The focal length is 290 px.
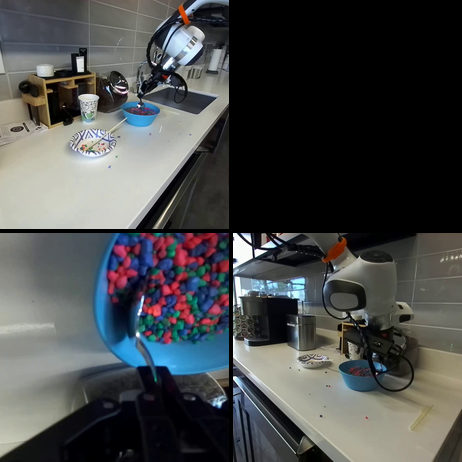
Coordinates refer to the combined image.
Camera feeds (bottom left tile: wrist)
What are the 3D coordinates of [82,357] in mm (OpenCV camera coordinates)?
(-33, 11, 294)

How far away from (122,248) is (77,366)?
0.17m

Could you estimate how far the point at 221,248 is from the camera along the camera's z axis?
0.612 feet

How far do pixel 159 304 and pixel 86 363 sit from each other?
130 millimetres

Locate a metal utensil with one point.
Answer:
[138, 334]

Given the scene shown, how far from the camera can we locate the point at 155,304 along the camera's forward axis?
7.80 inches

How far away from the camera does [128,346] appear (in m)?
0.20

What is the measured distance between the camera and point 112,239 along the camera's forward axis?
0.13 m

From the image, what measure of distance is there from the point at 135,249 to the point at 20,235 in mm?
78

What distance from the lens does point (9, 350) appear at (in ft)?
0.86

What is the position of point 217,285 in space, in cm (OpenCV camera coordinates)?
(7.0, -4.2, 20.3)

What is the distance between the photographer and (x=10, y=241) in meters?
0.18

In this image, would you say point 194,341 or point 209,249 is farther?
point 194,341

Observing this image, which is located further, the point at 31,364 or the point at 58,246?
the point at 31,364

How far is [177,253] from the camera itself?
175 mm

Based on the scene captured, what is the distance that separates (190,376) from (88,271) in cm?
13.6

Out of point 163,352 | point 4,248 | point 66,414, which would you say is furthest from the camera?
point 66,414

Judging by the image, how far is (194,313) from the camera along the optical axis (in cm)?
21.0
